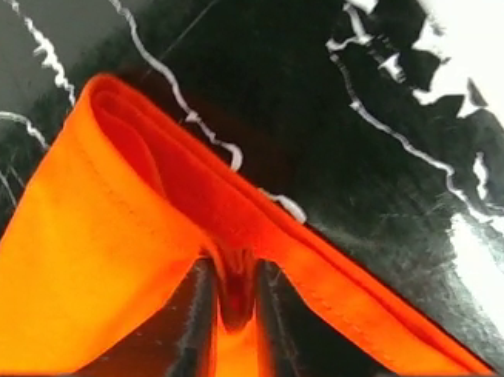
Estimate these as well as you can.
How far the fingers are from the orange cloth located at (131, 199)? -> 1.5 inches
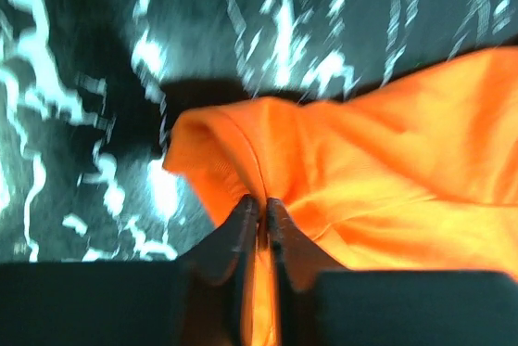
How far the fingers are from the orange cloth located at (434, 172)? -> 5.7 inches
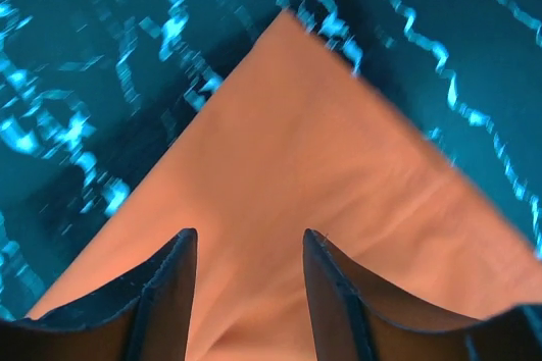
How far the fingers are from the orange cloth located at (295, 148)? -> 3.0 inches
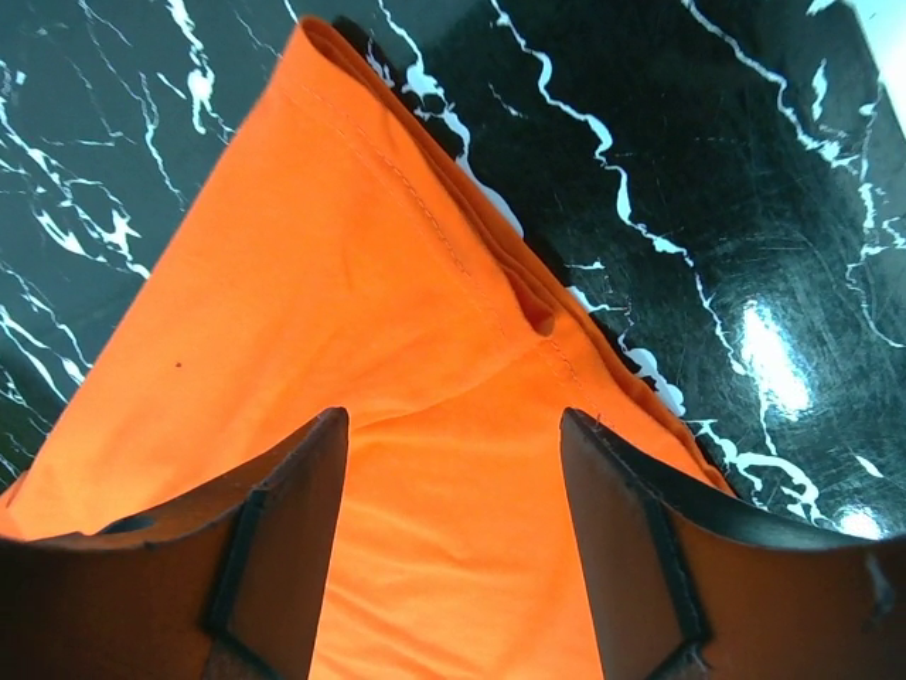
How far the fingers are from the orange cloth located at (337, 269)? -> 3.1 inches
